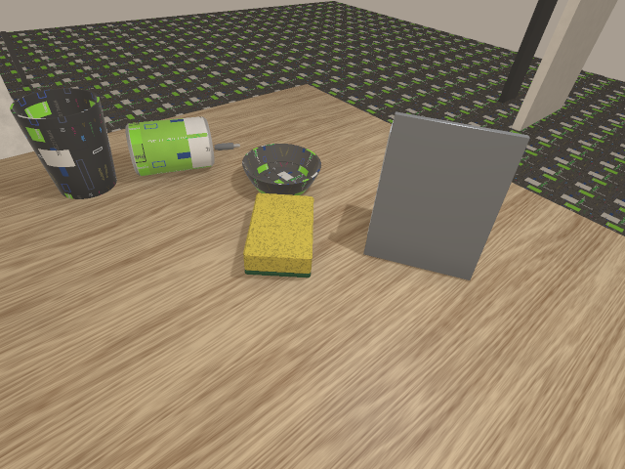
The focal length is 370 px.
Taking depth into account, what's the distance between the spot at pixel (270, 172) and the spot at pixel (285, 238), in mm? 189
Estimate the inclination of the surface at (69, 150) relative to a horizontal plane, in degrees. 85
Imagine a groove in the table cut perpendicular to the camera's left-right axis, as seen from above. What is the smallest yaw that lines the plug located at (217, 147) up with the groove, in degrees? 70
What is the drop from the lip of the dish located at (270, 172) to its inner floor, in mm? 32
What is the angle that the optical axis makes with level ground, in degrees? 41
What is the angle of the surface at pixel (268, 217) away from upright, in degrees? 90
